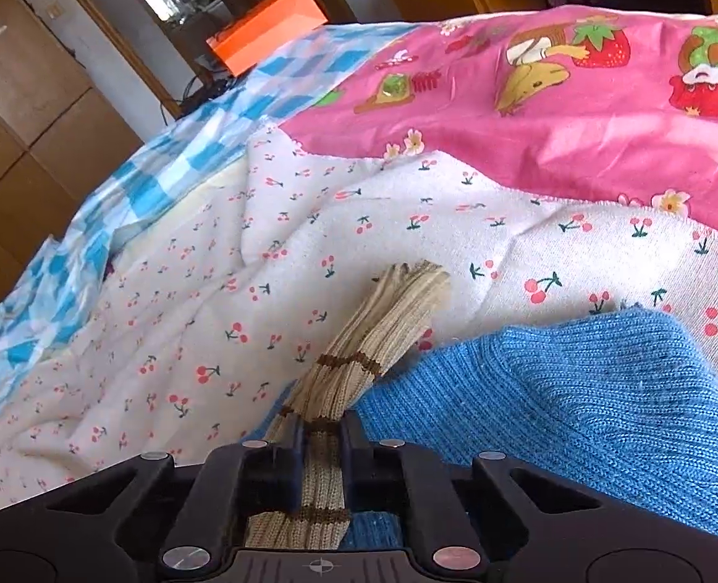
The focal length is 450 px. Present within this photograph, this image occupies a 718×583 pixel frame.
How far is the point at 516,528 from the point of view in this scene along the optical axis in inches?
2.52

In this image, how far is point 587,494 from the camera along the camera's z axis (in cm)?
6.9

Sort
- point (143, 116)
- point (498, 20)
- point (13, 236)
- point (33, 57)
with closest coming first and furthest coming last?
1. point (498, 20)
2. point (33, 57)
3. point (13, 236)
4. point (143, 116)

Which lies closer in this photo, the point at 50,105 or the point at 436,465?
the point at 436,465

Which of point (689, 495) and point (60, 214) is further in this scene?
point (60, 214)

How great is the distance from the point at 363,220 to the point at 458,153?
0.08 metres

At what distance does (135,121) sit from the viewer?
1.98 meters

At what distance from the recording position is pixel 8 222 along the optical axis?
1.66m

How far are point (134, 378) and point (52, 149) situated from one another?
1947 millimetres

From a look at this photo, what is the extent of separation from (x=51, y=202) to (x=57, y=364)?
69.21 inches

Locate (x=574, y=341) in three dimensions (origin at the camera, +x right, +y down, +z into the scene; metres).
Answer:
(0.083, 0.019, 0.163)

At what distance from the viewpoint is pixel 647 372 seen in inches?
5.25

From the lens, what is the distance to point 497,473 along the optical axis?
78mm

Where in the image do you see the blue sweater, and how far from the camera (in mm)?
(594,398), 136 mm

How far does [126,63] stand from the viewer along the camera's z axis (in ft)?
7.03

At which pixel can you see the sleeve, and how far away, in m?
(372, 343), 0.178 m

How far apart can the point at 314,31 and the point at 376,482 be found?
89.9cm

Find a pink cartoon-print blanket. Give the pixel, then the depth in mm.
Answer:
[600, 96], 246 mm

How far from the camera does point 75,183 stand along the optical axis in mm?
1819

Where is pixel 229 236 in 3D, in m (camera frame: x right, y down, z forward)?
(-0.121, -0.053, 0.421)
